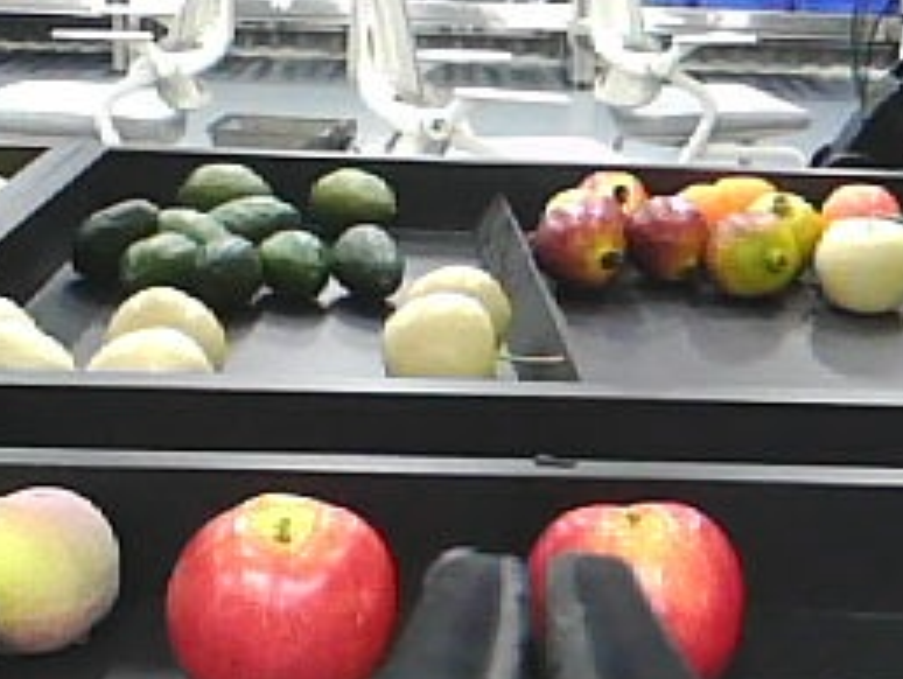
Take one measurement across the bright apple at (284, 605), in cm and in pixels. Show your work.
Physical span ~ 9.7 cm
Edges: (166, 605), (397, 605)
Span in pixels = 397 - 166 = 231 px
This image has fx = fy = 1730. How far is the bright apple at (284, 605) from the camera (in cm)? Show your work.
Depth = focal length * physical span / span in pixels = 1730 * 9.7 / 231 = 72.6 cm
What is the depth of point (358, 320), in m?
1.334
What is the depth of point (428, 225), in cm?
163.2
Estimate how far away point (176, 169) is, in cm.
162.8
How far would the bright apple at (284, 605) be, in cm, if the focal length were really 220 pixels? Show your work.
Depth = focal length * physical span / span in pixels = 220 * 9.7 / 231 = 9.2 cm
